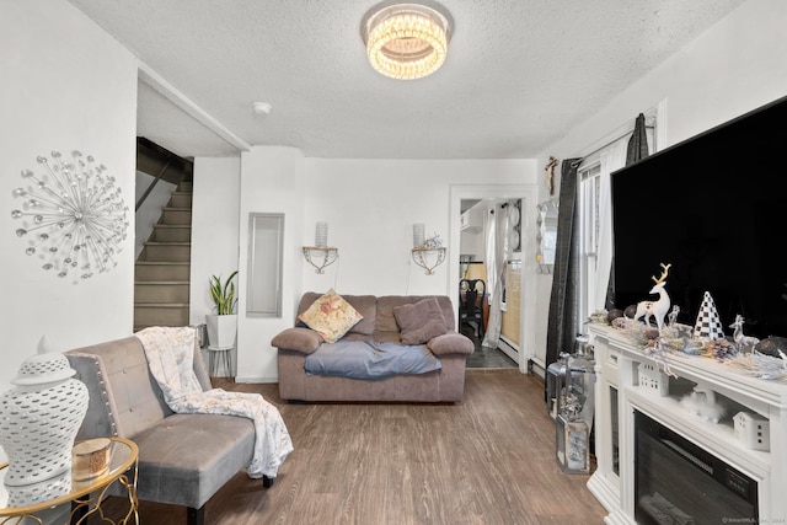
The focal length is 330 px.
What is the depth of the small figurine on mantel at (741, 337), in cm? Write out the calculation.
Edge pixels: (733, 322), (753, 351)
Real size: about 12.9 cm
Size in pixels = sqrt((753 - 733)^2 + (351 - 322)^2) = 35 px
Depth = focal length * real size / size in pixels = 330 * 12.9 / 35 = 121.6 cm
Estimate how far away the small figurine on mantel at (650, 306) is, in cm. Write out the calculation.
Edge pixels: (669, 263), (646, 325)
Real size: about 30.2 cm
Size in pixels = sqrt((669 - 646)^2 + (325 - 263)^2) = 66 px
Depth = focal length * real size / size in pixels = 330 * 30.2 / 66 = 151.0 cm
